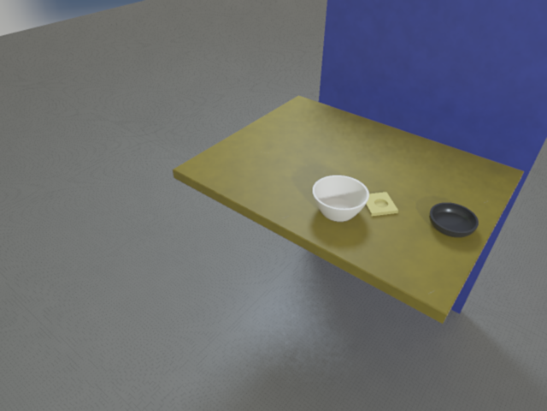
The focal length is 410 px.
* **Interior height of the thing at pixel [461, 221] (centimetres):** 1.9 centimeters
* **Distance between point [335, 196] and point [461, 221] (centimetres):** 27.7 centimeters
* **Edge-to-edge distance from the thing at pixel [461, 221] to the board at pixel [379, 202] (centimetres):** 6.5 centimeters
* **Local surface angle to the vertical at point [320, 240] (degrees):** 90 deg
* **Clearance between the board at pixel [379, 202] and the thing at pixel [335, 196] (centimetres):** 2.1 centimeters
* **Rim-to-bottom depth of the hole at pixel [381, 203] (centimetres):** 0.7 centimeters
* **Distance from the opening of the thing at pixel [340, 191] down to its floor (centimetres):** 4.7 centimeters
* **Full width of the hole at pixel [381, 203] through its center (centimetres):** 3.1 centimeters
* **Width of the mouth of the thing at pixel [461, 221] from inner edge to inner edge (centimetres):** 9.0 centimeters
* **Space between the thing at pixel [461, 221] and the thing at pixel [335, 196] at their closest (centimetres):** 13.7 centimeters
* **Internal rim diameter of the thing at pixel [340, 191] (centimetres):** 11.4 centimeters
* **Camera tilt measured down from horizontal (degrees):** 40 deg
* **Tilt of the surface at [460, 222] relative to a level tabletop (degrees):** 0 deg
